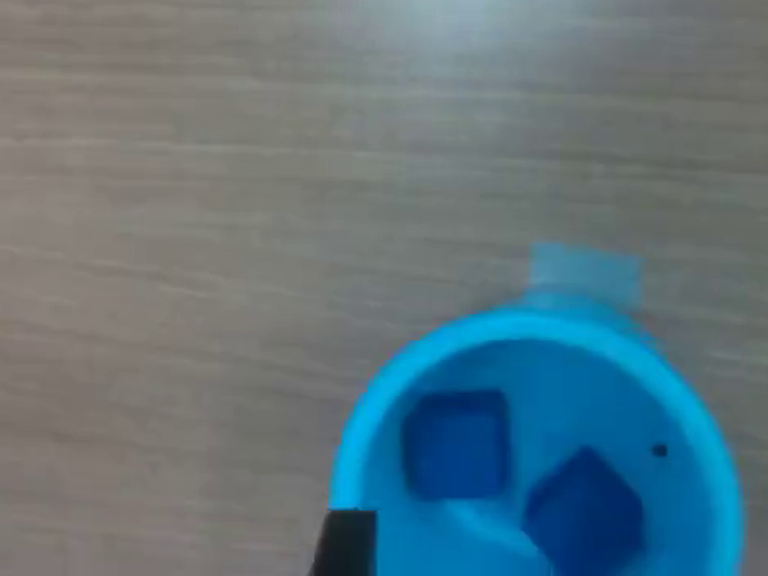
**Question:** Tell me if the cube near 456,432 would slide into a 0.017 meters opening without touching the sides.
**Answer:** No.

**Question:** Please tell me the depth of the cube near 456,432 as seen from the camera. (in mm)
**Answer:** The cube near 456,432 sits about 296 millimeters away.

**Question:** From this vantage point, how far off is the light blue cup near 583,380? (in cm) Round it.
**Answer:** Roughly 31 centimeters from the viewpoint.

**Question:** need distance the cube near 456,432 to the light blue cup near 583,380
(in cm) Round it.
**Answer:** approx 4 centimeters

